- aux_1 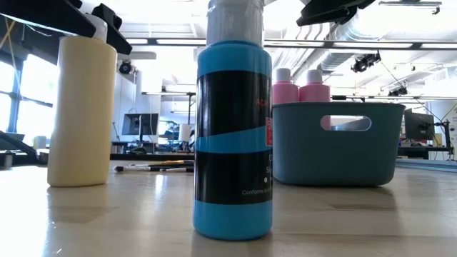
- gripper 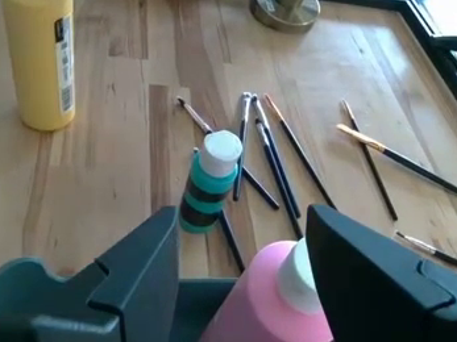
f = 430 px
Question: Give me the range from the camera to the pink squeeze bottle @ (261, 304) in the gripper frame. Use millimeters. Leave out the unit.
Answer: 189

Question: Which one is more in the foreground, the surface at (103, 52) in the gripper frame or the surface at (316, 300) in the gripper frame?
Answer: surface at (316, 300) in the gripper frame

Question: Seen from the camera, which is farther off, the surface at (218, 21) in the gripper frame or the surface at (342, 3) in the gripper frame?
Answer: surface at (342, 3) in the gripper frame

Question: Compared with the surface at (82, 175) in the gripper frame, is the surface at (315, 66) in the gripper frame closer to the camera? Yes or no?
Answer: No

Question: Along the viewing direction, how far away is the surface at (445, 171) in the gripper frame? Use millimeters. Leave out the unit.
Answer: 480

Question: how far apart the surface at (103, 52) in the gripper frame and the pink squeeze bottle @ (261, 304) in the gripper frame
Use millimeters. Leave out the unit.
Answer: 365

